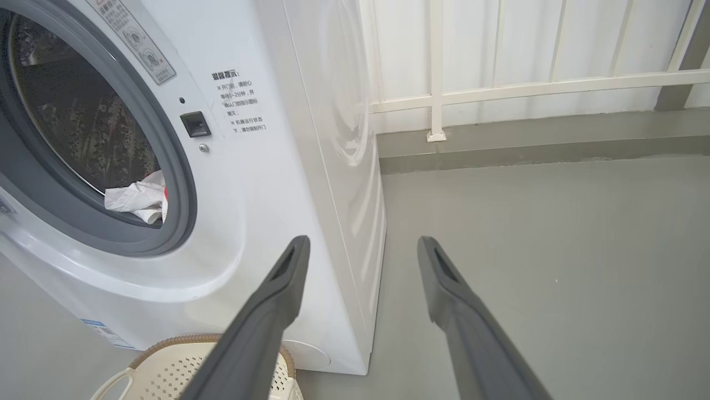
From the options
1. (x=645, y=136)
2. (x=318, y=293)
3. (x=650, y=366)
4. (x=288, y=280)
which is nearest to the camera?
(x=288, y=280)

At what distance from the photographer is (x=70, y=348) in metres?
0.697

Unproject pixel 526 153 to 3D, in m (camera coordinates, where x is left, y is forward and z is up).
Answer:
(-0.649, 1.014, 0.271)

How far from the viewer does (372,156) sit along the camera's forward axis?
642 millimetres

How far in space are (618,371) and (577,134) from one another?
91.6cm

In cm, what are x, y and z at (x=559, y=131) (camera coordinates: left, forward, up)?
(-81.3, 105.3, 37.0)

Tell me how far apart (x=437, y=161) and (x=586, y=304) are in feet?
2.321

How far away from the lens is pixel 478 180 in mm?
1000

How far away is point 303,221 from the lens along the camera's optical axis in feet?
0.931

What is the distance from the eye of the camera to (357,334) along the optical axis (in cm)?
43.2

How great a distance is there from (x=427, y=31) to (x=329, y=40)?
895 mm

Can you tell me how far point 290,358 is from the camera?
0.414 meters

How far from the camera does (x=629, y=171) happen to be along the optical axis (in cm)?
87.2

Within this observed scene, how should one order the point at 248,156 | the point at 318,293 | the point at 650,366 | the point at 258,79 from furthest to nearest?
the point at 650,366
the point at 318,293
the point at 248,156
the point at 258,79

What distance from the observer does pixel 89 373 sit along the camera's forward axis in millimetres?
625

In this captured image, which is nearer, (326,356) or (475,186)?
(326,356)

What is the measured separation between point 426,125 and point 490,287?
0.875 m

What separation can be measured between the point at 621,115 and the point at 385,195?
41.35 inches

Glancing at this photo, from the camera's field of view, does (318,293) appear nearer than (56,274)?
Yes

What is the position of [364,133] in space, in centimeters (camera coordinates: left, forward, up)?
(-1.8, 53.6, 18.1)

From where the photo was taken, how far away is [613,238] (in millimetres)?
671

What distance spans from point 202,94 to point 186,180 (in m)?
0.119

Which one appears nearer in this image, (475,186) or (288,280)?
(288,280)
